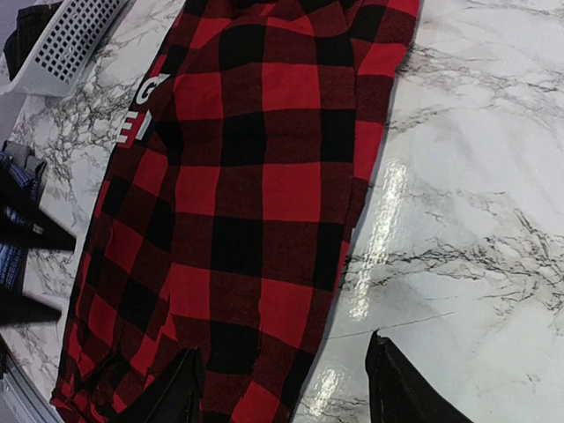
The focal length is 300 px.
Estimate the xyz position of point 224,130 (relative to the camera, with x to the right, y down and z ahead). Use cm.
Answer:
(-3.8, -5.9, 22.4)

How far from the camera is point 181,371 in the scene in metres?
0.076

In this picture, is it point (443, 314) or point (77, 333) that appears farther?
point (77, 333)

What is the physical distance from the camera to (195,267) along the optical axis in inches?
8.34

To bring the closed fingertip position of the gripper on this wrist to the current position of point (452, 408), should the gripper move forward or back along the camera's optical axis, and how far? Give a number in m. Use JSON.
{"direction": "back", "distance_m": 0.040}

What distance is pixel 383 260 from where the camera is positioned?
0.185 meters

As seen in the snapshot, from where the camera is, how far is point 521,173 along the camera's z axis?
16.2 cm

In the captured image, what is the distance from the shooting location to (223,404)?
0.599 ft

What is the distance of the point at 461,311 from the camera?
0.523ft

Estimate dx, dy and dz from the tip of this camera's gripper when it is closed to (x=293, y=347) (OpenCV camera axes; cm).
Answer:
(1.0, 3.0, 7.3)

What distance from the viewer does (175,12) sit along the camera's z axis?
329 millimetres

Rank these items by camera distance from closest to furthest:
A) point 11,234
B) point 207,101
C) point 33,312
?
1. point 33,312
2. point 11,234
3. point 207,101

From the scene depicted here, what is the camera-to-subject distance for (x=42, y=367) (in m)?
0.280

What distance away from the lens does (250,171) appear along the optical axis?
0.207m

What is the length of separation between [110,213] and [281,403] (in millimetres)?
217

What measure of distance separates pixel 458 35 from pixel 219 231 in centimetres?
25.4

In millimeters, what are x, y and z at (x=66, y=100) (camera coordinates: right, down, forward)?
(-328, -172, 380)

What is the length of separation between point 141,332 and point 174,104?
0.189 m

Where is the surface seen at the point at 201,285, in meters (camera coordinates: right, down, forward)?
(-0.052, 0.054, 0.208)

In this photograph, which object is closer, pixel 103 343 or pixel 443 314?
pixel 443 314

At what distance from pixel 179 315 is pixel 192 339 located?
0.021 meters

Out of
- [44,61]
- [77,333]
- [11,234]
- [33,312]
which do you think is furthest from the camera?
[44,61]

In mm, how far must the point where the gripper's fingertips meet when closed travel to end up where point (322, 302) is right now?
77

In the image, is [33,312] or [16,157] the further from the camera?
[16,157]

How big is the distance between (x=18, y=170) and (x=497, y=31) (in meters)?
0.591

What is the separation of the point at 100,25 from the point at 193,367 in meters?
0.506

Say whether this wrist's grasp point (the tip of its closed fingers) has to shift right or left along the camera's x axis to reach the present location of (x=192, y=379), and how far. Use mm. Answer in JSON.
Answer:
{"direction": "left", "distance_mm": 27}
